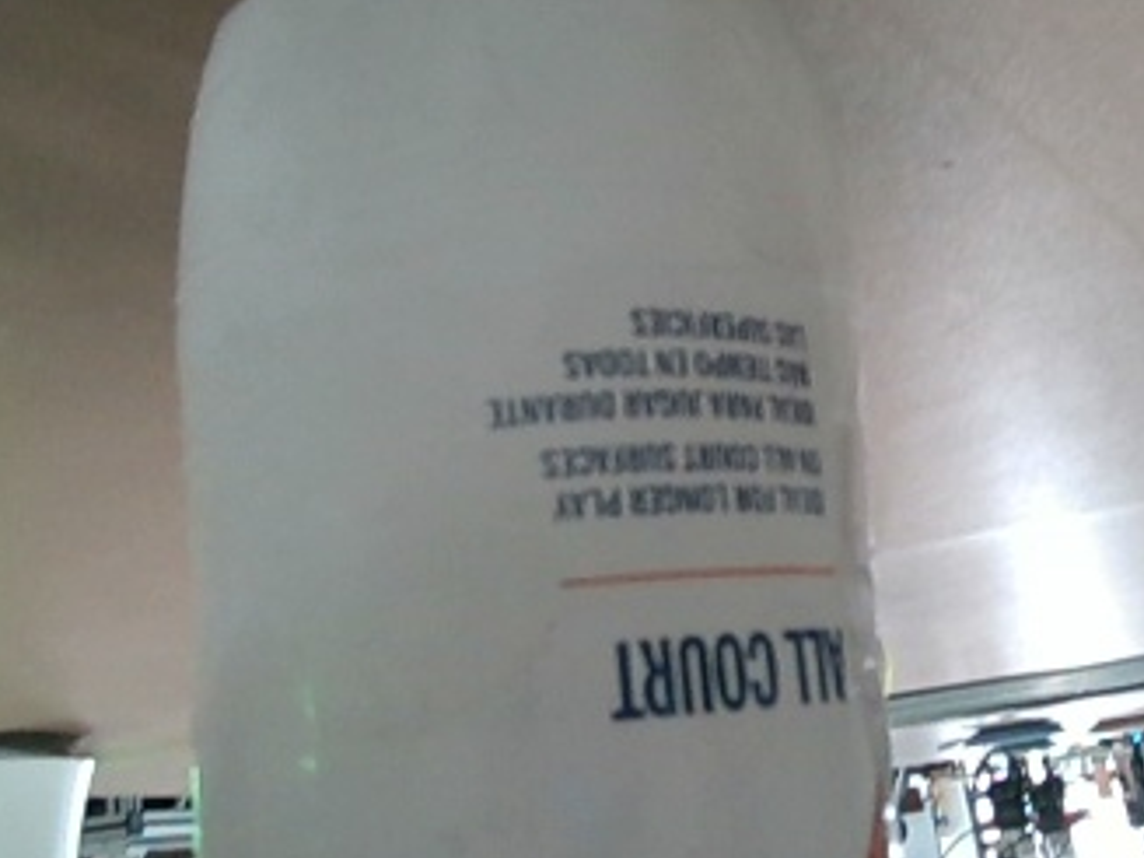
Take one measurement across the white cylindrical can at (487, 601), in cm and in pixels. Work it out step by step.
Real span ≈ 5.8 cm
Edges: (204, 613), (865, 586)
Span in the image = sqrt((865 - 204)^2 + (613 - 586)^2) = 662 px
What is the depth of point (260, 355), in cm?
11.5
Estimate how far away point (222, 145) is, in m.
0.121
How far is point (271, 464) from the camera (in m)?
0.113
